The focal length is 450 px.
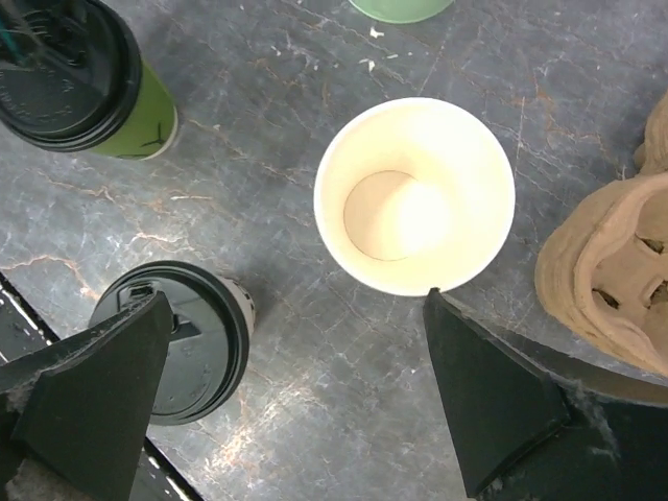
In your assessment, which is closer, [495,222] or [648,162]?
[495,222]

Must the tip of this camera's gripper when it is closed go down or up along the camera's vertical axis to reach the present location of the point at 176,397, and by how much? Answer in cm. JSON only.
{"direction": "down", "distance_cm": 6.1}

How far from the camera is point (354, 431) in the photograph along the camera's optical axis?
0.351 meters

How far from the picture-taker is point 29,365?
8.3 centimetres

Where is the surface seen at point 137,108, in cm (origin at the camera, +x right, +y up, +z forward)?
(-11.7, 8.4, 25.9)

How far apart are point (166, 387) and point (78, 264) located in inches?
7.05

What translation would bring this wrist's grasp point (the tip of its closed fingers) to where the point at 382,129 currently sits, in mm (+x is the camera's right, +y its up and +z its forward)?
(34, 72, 57)

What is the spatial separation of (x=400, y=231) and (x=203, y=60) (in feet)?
0.674

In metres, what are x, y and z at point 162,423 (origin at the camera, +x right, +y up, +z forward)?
(-0.093, -0.094, 0.238)

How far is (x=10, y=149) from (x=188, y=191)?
0.156m

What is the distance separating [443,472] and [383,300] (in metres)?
0.140

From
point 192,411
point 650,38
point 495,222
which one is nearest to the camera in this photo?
point 495,222

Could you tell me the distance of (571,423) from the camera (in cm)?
7.2

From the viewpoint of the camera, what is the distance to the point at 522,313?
1.147 ft

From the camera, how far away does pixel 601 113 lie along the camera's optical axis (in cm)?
34.9

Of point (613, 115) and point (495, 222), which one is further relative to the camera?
point (613, 115)

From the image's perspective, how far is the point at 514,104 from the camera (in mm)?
349

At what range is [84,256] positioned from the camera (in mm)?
352

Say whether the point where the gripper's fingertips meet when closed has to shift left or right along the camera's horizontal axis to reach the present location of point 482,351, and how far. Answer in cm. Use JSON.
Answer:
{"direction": "right", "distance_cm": 4.6}

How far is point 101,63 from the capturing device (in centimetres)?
23.1

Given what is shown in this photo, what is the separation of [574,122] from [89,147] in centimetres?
33.7

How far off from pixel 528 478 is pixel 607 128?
33.9 centimetres

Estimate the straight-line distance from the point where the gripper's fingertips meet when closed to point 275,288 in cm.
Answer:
20.5

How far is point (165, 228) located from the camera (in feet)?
1.152

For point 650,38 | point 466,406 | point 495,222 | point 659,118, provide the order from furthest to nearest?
point 650,38 > point 659,118 > point 495,222 > point 466,406

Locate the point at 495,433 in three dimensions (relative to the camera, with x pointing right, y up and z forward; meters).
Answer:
(0.034, -0.039, 0.099)

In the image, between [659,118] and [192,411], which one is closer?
[192,411]
